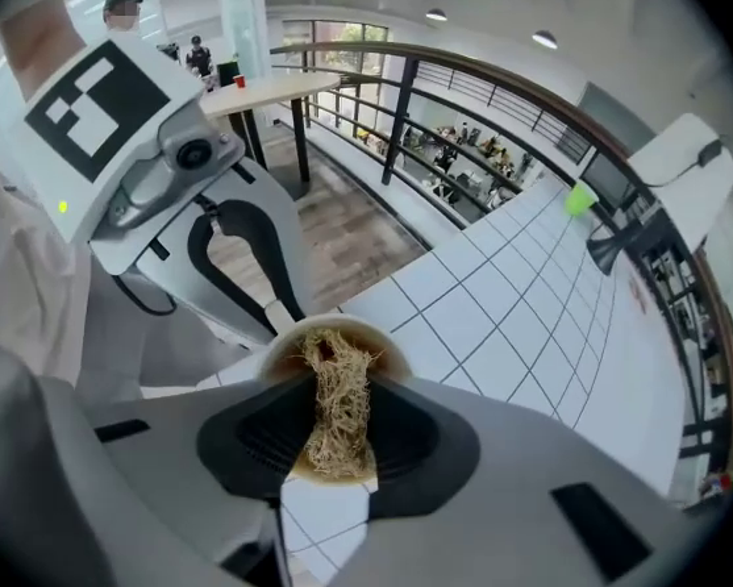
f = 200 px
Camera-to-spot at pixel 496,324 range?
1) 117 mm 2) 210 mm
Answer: 2
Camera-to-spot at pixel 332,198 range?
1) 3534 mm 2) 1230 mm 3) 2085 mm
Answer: 2
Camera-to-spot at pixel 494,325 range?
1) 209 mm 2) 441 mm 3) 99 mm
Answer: 1
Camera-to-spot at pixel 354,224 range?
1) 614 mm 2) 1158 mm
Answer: 2
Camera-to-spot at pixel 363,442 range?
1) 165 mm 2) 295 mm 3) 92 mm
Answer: 3
